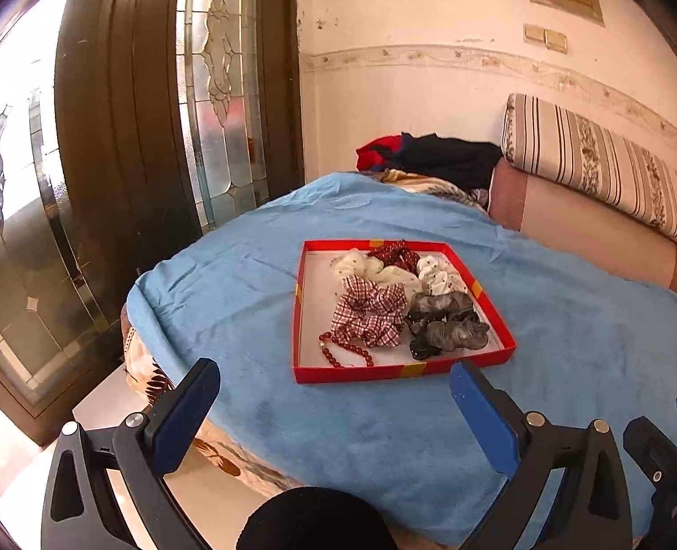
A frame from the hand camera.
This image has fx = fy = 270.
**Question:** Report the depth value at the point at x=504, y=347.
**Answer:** 29.2 centimetres.

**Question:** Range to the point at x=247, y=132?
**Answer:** 92.7 centimetres.

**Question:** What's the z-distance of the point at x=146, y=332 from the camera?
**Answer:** 33.5 centimetres.

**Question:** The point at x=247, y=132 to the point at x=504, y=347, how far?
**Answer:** 107.3 centimetres.

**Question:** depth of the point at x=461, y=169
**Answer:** 76.1 centimetres.

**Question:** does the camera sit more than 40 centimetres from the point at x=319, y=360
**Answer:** No.

